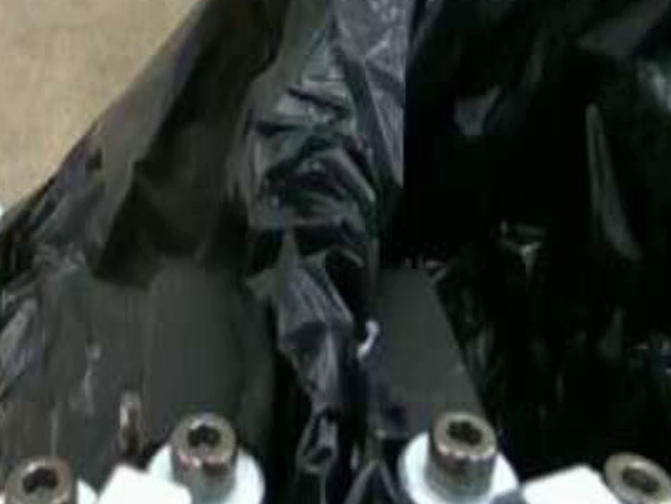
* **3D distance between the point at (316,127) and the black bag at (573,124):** 9.3 centimeters
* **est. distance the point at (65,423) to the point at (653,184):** 14.4 centimeters
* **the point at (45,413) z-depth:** 12.8 centimeters
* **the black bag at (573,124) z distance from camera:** 20.0 centimeters
